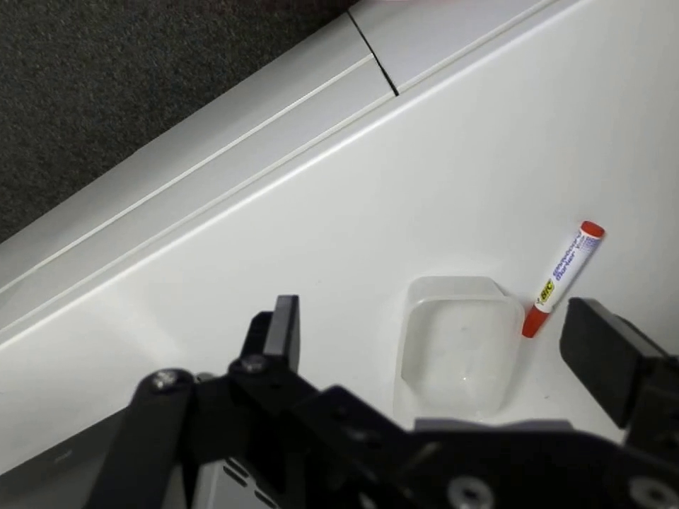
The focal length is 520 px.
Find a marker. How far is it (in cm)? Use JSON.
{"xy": [590, 234], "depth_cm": 47.5}
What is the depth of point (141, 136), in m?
1.330
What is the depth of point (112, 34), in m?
1.211
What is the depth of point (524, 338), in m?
0.547
